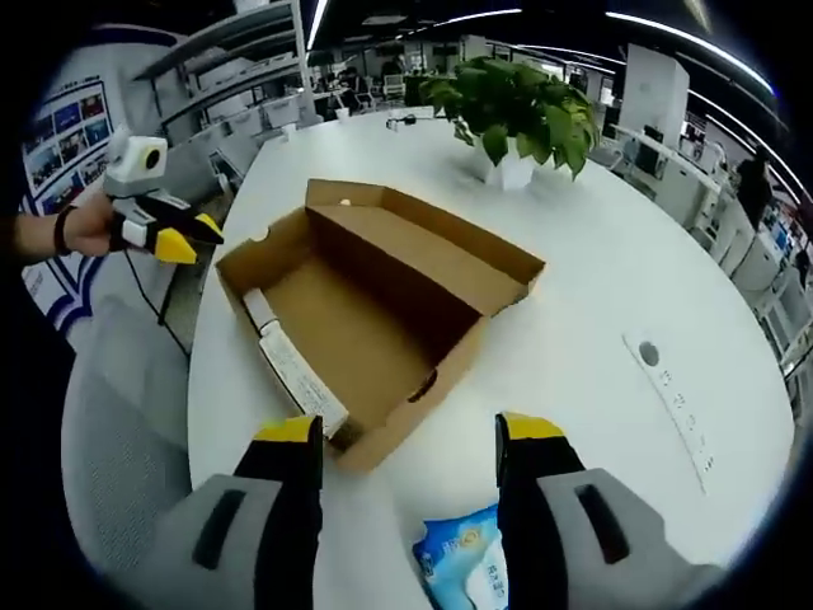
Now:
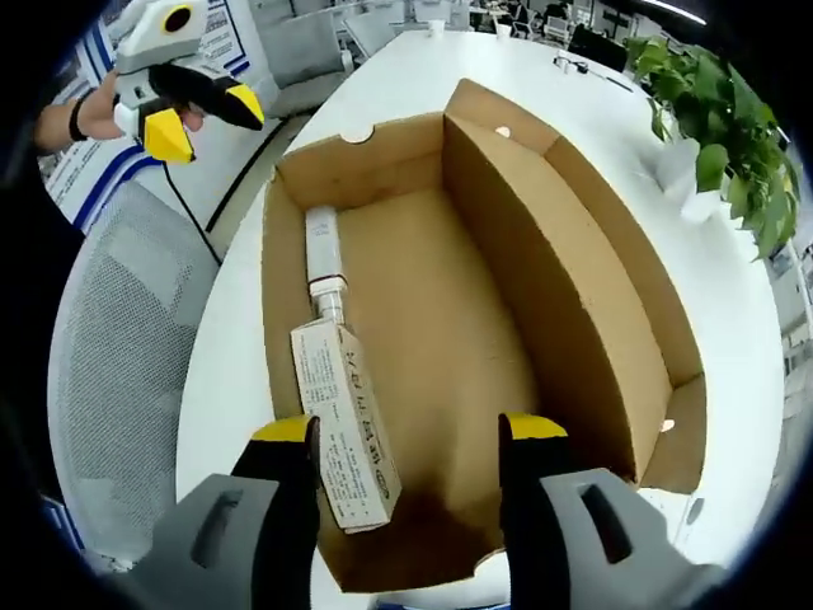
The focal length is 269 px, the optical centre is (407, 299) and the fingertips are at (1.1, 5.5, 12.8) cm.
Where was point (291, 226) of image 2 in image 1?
[239, 304]
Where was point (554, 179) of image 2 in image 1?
[391, 218]
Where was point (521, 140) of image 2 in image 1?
[359, 203]
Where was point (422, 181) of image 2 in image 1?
[306, 253]
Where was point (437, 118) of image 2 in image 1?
[302, 211]
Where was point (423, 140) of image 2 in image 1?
[299, 227]
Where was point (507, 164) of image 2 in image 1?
[355, 223]
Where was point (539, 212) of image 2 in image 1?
[386, 245]
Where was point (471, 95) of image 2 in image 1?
[317, 188]
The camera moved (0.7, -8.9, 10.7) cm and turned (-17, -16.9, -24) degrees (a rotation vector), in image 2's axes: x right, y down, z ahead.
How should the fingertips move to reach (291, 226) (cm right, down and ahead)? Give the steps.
Match in image 1: (239, 304)
Lens distortion: too large to triangulate
Depth by eye ~ 19.7 cm
Right of the camera ~ -9.4 cm
Down from the camera ~ -5.9 cm
From the fingertips = (right, down, depth) - fingertips = (-9.4, -5.9, 19.7) - (1.1, 5.5, 12.8) = (-10.5, -11.4, 6.9) cm
Would closing now pinch that exact spot? no
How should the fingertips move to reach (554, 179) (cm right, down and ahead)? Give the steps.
Match in image 1: (391, 218)
Lens distortion: too large to triangulate
Depth by eye ~ 21.4 cm
Right of the camera ~ 14.3 cm
Down from the camera ~ -11.7 cm
From the fingertips = (right, down, depth) - fingertips = (14.3, -11.7, 21.4) - (1.1, 5.5, 12.8) = (13.2, -17.2, 8.6) cm
Would closing now pinch that exact spot? no
